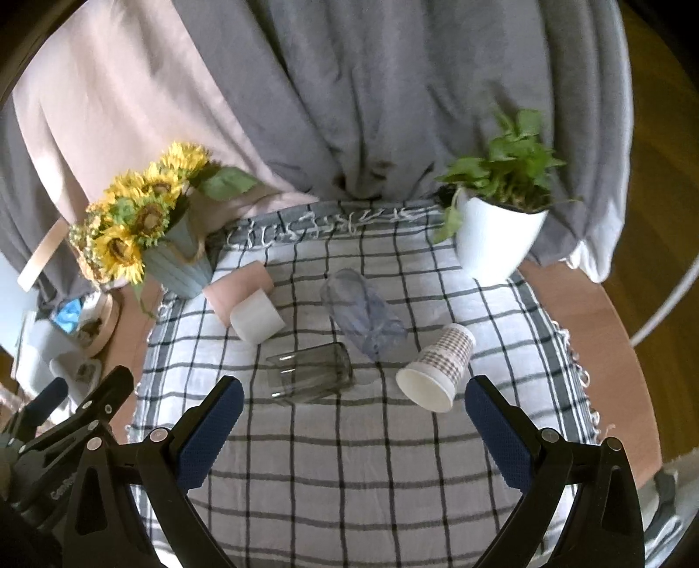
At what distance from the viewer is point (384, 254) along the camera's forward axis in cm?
46.6

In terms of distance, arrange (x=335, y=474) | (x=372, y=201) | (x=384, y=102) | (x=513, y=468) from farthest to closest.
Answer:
1. (x=372, y=201)
2. (x=384, y=102)
3. (x=335, y=474)
4. (x=513, y=468)

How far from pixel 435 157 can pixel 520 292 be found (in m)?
0.281

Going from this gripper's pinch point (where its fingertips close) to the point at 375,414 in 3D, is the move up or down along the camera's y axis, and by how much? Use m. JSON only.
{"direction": "down", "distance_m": 0.103}

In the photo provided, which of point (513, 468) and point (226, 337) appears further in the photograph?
point (226, 337)

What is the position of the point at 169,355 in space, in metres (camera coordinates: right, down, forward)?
(-0.323, 0.099, 0.388)

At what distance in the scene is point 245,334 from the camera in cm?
35.1

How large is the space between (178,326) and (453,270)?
0.504 meters

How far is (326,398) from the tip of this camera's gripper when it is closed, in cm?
21.9

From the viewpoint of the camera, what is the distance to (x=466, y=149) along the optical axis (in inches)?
16.45

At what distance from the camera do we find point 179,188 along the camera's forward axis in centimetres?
29.9

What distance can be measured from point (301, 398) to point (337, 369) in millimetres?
64

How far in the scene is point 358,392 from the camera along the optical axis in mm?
326

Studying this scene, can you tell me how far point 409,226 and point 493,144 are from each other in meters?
0.271

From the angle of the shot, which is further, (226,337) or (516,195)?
(226,337)

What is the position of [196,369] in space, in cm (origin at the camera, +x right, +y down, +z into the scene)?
(-24.9, 11.1, 36.7)

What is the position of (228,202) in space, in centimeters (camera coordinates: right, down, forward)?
(-25.0, -19.5, 47.3)

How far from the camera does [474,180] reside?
277 mm

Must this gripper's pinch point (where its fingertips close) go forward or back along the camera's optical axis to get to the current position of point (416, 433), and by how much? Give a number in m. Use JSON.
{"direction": "forward", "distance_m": 0.156}

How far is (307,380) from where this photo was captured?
13.03 inches

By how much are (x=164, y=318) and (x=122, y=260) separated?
19.1 cm

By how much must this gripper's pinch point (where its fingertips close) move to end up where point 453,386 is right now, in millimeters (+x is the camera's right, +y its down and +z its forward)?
(105, 55, 131)

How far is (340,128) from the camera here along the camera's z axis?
0.372 metres

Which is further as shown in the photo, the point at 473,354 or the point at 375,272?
the point at 375,272

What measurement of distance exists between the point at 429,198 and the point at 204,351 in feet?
1.615

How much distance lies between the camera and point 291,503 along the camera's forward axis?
24.5 centimetres

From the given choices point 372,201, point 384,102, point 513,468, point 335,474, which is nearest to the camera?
point 513,468
